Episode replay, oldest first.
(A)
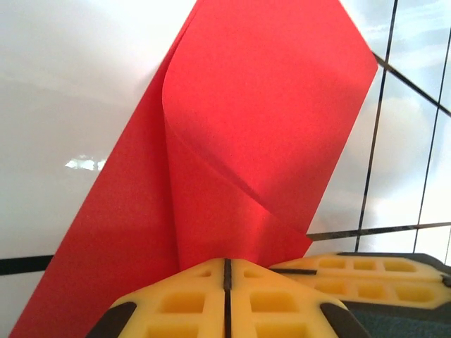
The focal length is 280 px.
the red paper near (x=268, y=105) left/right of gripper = right
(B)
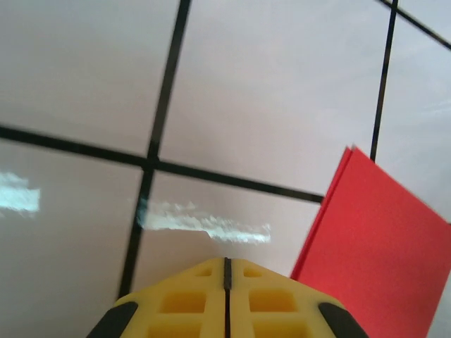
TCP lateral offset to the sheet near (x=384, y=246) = 8 cm right
